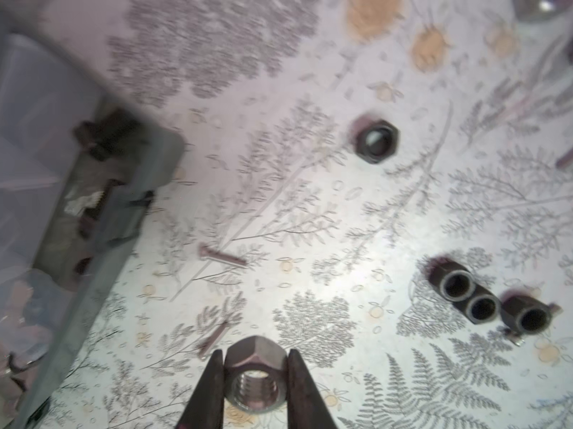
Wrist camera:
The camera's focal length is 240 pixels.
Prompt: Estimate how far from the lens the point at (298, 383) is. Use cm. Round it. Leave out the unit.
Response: 7

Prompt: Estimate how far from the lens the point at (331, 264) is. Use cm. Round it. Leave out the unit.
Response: 17

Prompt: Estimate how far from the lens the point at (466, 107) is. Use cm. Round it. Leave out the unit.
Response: 15

